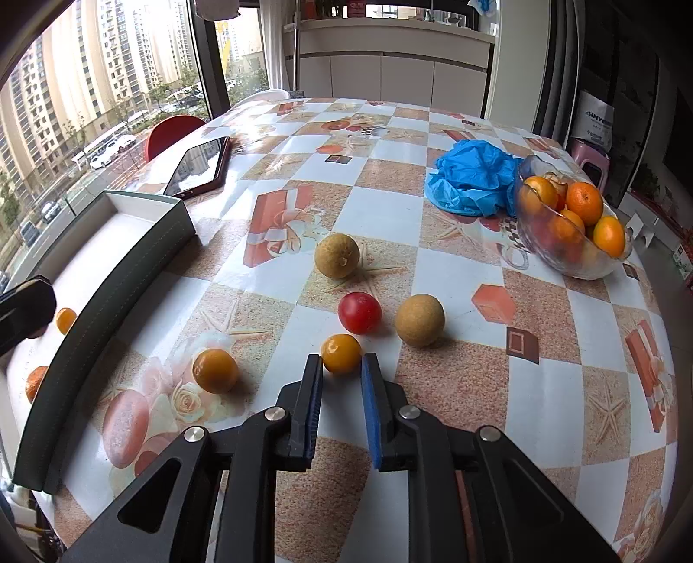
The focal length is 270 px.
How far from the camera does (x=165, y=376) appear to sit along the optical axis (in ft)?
0.414

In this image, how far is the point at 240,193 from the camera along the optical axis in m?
0.233

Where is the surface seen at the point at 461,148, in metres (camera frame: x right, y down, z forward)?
(0.117, -0.142, 0.208)

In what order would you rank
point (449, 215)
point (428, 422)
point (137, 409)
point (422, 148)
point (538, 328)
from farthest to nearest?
point (422, 148)
point (449, 215)
point (538, 328)
point (137, 409)
point (428, 422)

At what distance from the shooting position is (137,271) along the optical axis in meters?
0.153

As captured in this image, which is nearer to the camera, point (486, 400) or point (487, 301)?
point (486, 400)

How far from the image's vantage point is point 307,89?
3.936 feet

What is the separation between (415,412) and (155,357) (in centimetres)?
15.0

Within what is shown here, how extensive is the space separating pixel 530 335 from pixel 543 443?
0.067m

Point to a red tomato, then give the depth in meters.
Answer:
(360, 312), 0.128 meters

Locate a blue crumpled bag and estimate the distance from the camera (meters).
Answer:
(472, 178), 0.189 meters

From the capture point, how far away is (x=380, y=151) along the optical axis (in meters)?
0.274

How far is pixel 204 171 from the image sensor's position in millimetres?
259

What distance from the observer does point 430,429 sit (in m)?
0.070

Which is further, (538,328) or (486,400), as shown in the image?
(538,328)

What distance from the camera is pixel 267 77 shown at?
1.184 m

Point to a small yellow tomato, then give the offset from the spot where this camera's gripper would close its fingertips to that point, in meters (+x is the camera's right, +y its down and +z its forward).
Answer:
(341, 353), offset (0.000, -0.011, -0.012)

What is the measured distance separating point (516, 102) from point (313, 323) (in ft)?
4.906

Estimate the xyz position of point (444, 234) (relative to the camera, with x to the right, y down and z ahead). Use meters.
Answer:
(0.077, -0.045, 0.184)

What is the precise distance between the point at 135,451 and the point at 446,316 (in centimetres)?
19.8
